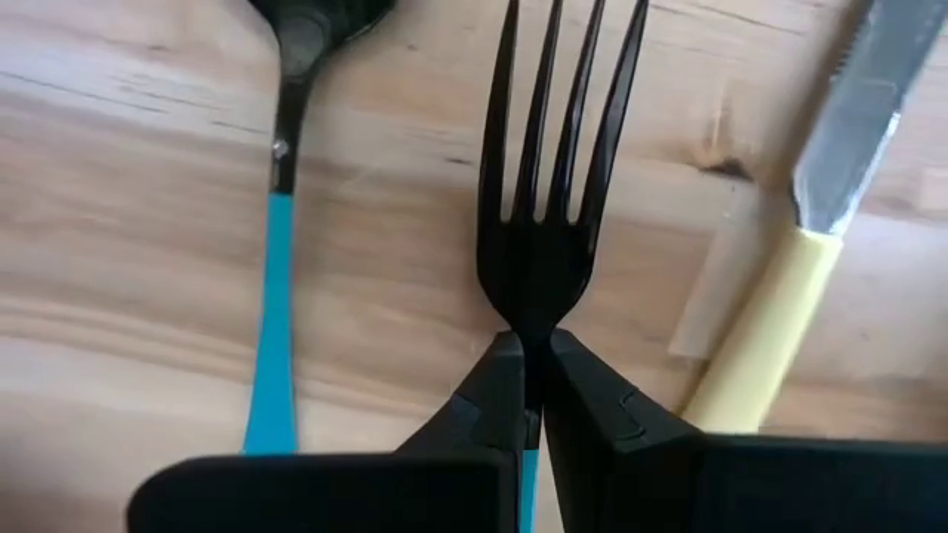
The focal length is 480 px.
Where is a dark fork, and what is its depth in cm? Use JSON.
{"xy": [535, 253], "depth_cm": 10.1}
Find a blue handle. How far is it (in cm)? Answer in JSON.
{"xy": [268, 438], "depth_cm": 12.7}
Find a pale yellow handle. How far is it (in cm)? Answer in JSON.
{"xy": [738, 387], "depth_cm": 11.5}
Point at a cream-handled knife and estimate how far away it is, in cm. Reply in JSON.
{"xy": [899, 27], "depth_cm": 9.2}
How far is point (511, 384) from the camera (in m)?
0.076
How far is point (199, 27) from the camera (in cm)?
9.3
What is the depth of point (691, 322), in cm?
11.6
